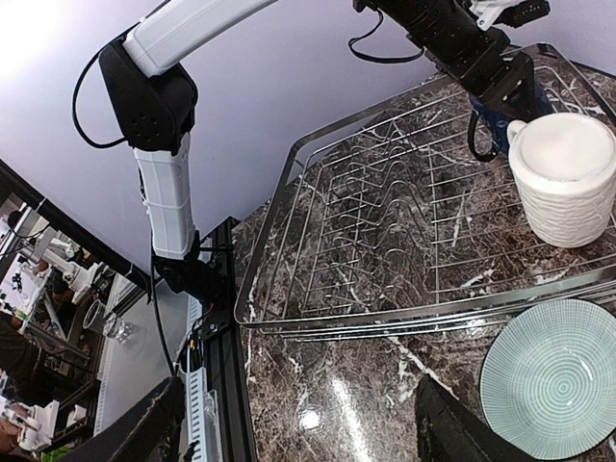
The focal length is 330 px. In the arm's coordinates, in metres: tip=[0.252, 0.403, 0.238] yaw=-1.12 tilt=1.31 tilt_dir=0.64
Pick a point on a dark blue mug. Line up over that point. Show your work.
Dark blue mug: pixel (497, 122)
Going straight down, the gripper lands at: (452, 447)
Offset right in the picture: about 0.159 m
Offset up in the picture: about 0.258 m
Picture right, in the arm's axes = (cos(yaw), sin(yaw)) = (cos(-1.12), sin(-1.12)) = (0.436, -0.900)
Picture up, in the arm's axes = (-sin(yaw), cos(yaw)) = (0.900, 0.436)
Move = offset right * picture right + offset up * picture up = 0.159 * (0.436, -0.900) + 0.258 * (0.900, 0.436) = (0.302, -0.031) m
Goal = tip + move = (0.252, 0.403) + (0.302, -0.031) = (0.554, 0.372) m
Distance to move = sqrt(0.302^2 + (-0.031)^2) = 0.304 m
Lined up to begin with (within 0.02 m)? 0.304 >= 0.02, so no
